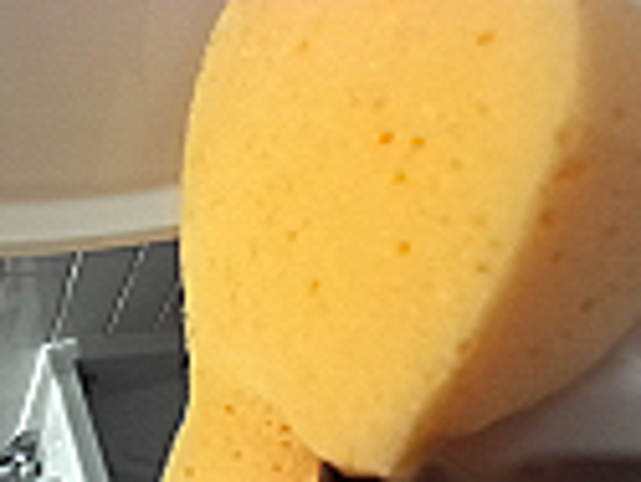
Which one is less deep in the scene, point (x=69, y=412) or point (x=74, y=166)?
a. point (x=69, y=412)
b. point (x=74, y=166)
b
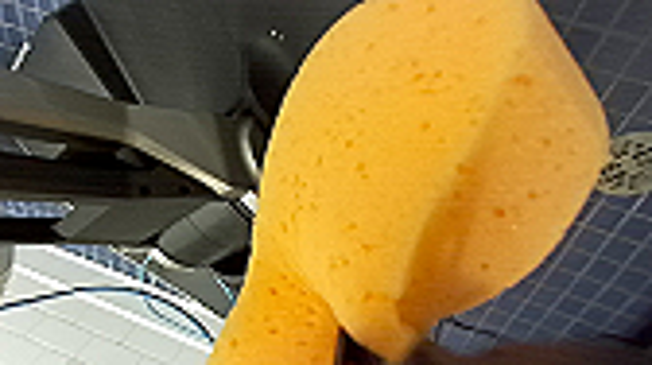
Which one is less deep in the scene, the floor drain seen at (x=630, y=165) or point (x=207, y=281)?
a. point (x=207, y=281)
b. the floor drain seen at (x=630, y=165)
a
